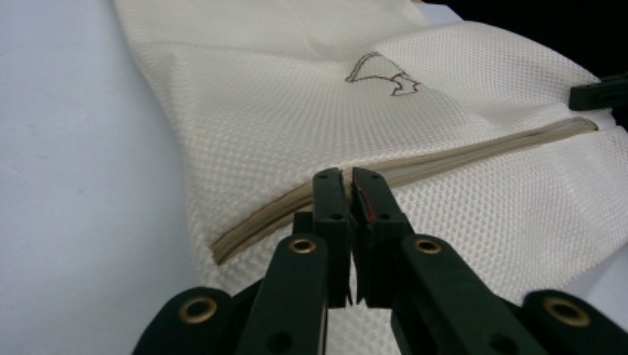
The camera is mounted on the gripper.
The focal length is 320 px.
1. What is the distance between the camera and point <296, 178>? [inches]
Approximately 5.7 in.
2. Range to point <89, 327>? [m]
Approximately 0.146 m.
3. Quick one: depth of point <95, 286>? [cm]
Approximately 15.6 cm.
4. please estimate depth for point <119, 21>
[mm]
Approximately 263 mm.
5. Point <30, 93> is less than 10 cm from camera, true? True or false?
False.
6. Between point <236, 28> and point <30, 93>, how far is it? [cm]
Approximately 17.7 cm.
